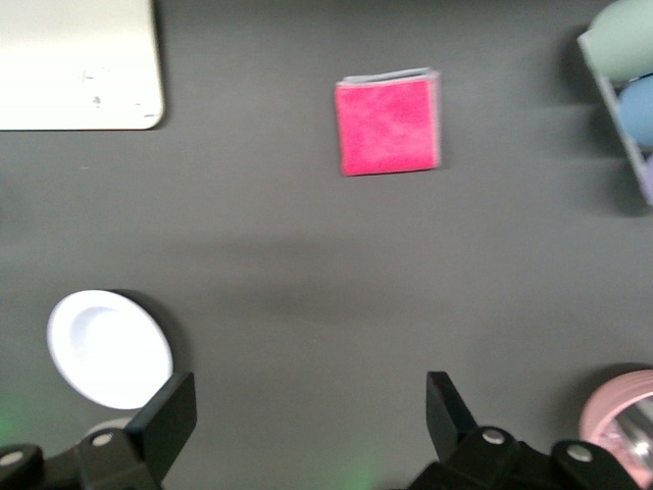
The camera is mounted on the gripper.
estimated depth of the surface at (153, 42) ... 53 centimetres
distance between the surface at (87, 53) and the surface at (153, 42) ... 11 centimetres
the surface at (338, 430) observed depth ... 65 centimetres
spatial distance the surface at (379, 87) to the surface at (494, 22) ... 15 centimetres
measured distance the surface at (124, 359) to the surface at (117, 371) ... 3 centimetres
